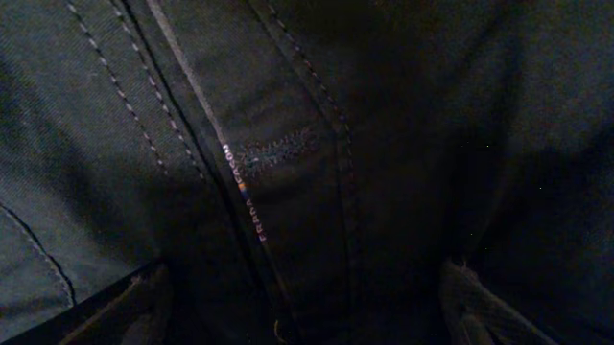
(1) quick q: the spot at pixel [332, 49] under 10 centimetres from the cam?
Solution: Yes
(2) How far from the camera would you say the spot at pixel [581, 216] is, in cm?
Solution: About 9.4 centimetres
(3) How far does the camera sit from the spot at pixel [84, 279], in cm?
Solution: About 9.6 centimetres
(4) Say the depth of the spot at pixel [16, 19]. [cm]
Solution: About 7.9 centimetres
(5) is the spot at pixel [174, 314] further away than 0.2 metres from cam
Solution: No
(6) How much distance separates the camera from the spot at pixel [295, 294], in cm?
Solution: About 9.7 centimetres
